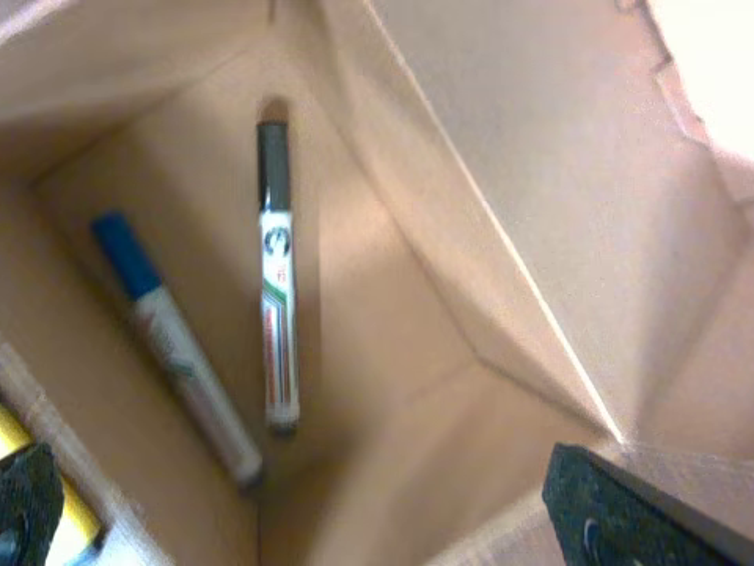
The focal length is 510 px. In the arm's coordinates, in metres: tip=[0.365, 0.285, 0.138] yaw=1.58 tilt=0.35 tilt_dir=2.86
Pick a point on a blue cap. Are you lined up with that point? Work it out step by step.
Blue cap: pixel (128, 255)
Spot straight below the gripper: (277, 329)
Gap right in the picture ≈ -0.065 m
Gap up in the picture ≈ 0.035 m
Picture right, in the arm's axes = (cos(yaw), sin(yaw)) = (cos(1.58), sin(1.58)) = (-0.009, 1.000)
Picture up, in the arm's axes = (-sin(yaw), cos(yaw)) = (-1.000, -0.009)
Move = gap right × picture right + gap up × picture up = -0.065 × (-0.009, 1.000) + 0.035 × (-1.000, -0.009) = (-0.034, -0.065) m
Goal = tip + move = (0.365, 0.285) + (-0.034, -0.065) = (0.331, 0.220) m
Length of the move = √((-0.034)² + (-0.065)²) = 0.073 m
Lined up (within 0.02 m)? 0.073 ≥ 0.02, so no
